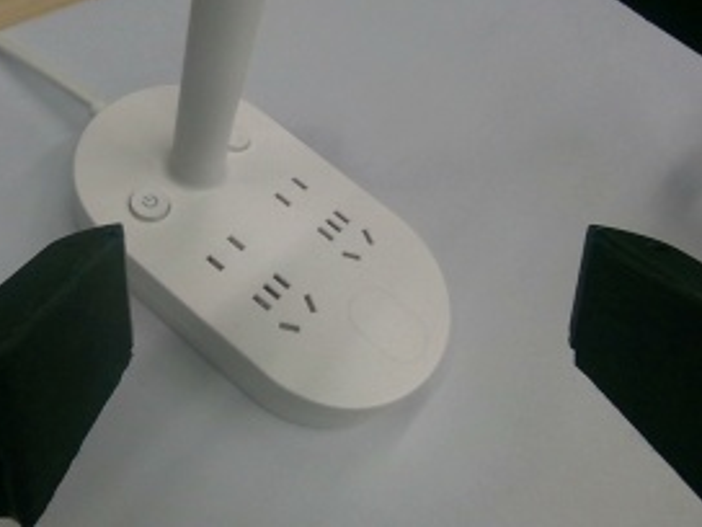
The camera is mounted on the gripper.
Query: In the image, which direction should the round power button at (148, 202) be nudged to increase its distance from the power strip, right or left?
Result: left
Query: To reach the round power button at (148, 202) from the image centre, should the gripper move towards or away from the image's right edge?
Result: away from
